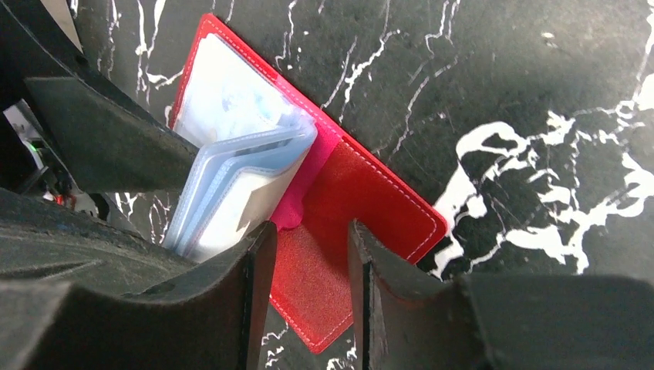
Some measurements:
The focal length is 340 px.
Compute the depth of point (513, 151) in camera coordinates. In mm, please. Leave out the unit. 113
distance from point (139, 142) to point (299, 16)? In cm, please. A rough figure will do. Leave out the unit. 9
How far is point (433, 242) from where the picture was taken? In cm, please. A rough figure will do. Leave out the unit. 14
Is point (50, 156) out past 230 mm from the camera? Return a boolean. True
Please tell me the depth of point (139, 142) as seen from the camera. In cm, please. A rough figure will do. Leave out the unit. 15
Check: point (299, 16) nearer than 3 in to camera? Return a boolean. False
